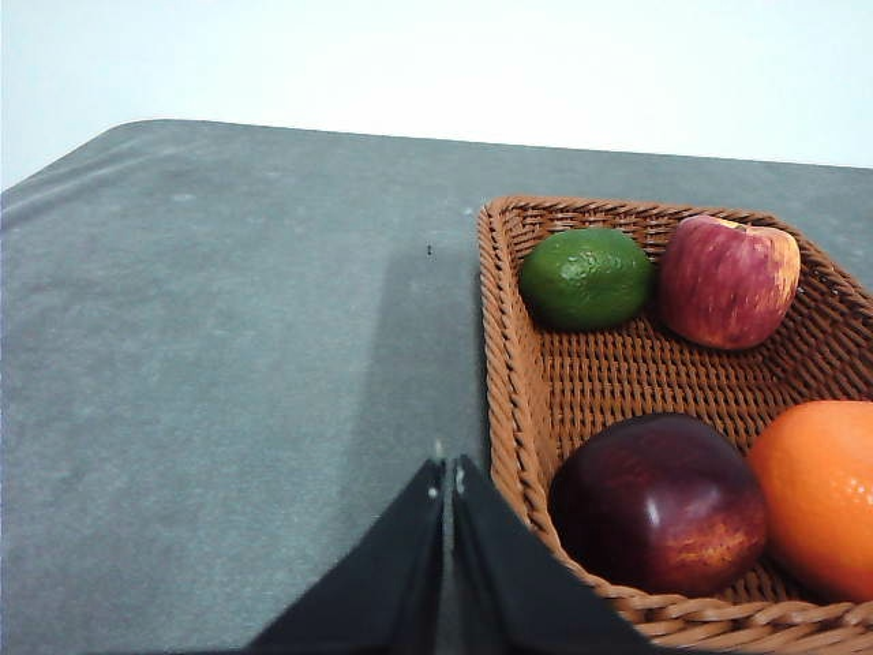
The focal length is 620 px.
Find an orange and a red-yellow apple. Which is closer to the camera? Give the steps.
Orange: at (817, 496), depth ≈ 20.4 cm
Red-yellow apple: at (727, 280), depth ≈ 32.0 cm
Compare the depths: 20.4 < 32.0
Closer to the camera: orange
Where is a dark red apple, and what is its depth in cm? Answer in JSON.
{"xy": [662, 504], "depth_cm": 18.9}
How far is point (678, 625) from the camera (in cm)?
16.5
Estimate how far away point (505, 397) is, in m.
0.23
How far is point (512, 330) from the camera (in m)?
0.26
